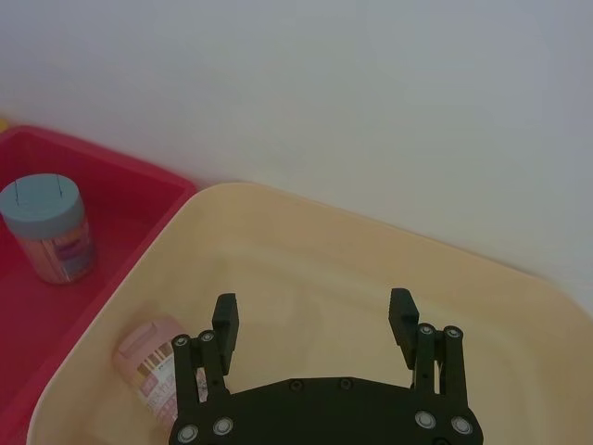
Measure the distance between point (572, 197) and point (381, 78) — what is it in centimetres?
15.5

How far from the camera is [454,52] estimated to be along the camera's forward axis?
0.674 ft

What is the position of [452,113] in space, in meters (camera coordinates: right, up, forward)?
(0.099, 0.069, 0.231)

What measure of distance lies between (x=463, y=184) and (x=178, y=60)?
226mm

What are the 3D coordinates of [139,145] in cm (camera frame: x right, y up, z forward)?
(-14.2, 6.9, 32.3)

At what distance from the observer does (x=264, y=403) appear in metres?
0.105

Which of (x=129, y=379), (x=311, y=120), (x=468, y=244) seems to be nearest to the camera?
(x=129, y=379)

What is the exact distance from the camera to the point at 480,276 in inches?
12.23

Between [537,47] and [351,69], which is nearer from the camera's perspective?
[537,47]

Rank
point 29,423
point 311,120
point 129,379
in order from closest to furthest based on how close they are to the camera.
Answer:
1. point 29,423
2. point 129,379
3. point 311,120

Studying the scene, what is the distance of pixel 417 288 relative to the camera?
339 millimetres

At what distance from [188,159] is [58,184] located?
10.2 cm

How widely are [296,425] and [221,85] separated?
23.5 cm

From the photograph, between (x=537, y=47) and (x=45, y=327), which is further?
(x=45, y=327)

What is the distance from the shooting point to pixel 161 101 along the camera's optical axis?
0.289m

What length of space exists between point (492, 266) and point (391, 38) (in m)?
0.200

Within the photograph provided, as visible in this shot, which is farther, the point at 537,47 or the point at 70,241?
the point at 70,241

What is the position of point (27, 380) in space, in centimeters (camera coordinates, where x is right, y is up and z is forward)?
(-18.4, -10.8, 24.6)

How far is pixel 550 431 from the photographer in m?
0.285

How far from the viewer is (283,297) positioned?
12.90 inches

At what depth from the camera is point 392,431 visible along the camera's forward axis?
94 mm

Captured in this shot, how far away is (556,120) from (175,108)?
26.5cm

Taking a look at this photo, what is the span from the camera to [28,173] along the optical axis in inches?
12.92
